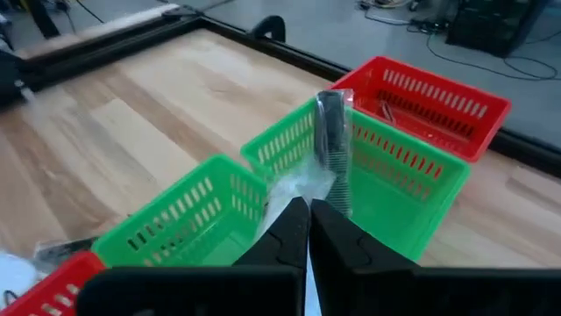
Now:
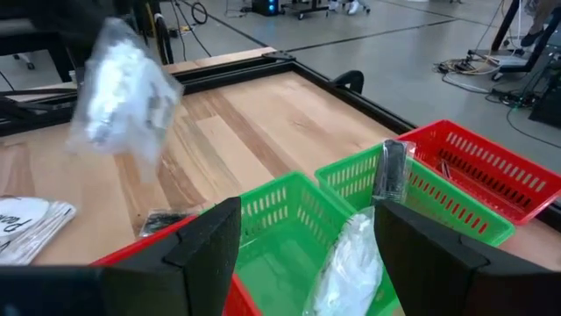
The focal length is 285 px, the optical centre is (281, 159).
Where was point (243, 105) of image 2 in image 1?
[148, 80]
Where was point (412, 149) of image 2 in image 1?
[350, 97]
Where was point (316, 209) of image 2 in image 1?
[251, 194]
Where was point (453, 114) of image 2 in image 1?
[381, 50]
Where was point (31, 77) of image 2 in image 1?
out of view
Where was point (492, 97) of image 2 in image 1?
[412, 28]
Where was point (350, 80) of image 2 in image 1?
[270, 28]
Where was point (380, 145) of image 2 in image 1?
[314, 99]
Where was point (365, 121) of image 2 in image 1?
[294, 73]
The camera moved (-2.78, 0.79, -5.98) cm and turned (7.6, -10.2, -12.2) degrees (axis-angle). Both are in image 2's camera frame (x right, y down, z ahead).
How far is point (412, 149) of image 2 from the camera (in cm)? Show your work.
In image 1: (350, 97)
Lens distortion: small
With the camera's turn undone = (350, 97) rotated by (-7.6, 10.2, 12.2) degrees = (413, 155)
Disparity in y = 155 − 149 = 6 px, too small to triangulate
Depth ≈ 32.8 cm
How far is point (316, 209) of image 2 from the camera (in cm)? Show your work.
In image 1: (251, 194)
Lens distortion: small
With the camera's turn undone = (251, 194) rotated by (-7.6, 10.2, 12.2) degrees = (291, 231)
Disparity in x = 291 − 316 = -25 px
Pixels from centre = 291 − 281 = 10 px
Depth = (focal length × move right − pixels from centre × move ahead) ÷ disparity = (285 × (-2.78) − 10 × (-5.98)) ÷ (-25) = (-792.3 − (-59.8)) ÷ (-25) = -732.5 ÷ (-25) = 29.3 cm
